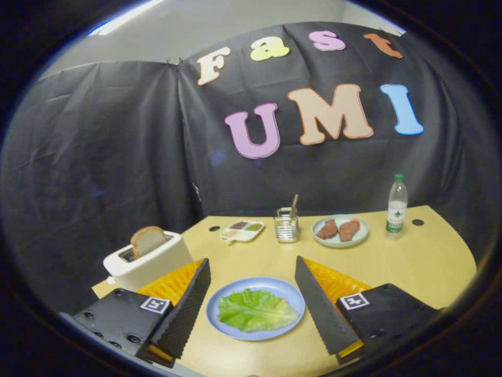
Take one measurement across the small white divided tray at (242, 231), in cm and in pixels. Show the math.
Real span ≈ 16.9 cm
Edges: (221, 231), (261, 231)
Span in the image = 261 − 221 = 40 px
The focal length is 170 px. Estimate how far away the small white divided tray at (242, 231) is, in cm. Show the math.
Distance from the camera = focal length × real span / span in the image = 170 × 16.9 / 40 = 71.8 cm
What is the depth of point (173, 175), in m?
0.979
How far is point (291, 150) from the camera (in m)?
0.832
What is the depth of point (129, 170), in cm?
74.9
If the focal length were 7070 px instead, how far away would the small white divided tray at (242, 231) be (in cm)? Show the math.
Distance from the camera = focal length × real span / span in the image = 7070 × 16.9 / 40 = 2987.1 cm
